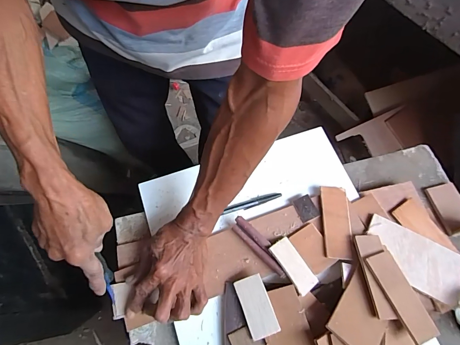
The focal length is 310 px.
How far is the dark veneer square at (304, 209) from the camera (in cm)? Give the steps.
Edge pixels: (300, 196), (312, 220)
Actual size: about 4.2 cm
Size in pixels = sqrt((312 - 300)^2 + (220 - 196)^2) = 27 px
Distance = focal length * actual size / size in pixels = 310 * 4.2 / 27 = 48.2 cm
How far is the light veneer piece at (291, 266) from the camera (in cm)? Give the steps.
Edge pixels: (275, 242), (310, 291)
Actual size: about 8.7 cm
Size in pixels = sqrt((310 - 275)^2 + (291 - 242)^2) = 60 px
Distance = focal length * actual size / size in pixels = 310 * 8.7 / 60 = 45.0 cm
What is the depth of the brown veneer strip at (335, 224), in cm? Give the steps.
Edge pixels: (333, 187), (340, 260)
Actual size: about 11.3 cm
Size in pixels = sqrt((340 - 333)^2 + (260 - 187)^2) = 73 px
Distance = focal length * actual size / size in pixels = 310 * 11.3 / 73 = 48.0 cm
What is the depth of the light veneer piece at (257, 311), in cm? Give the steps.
Edge pixels: (244, 277), (267, 337)
Actual size: about 8.8 cm
Size in pixels = sqrt((267 - 244)^2 + (337 - 277)^2) = 64 px
Distance = focal length * actual size / size in pixels = 310 * 8.8 / 64 = 42.6 cm
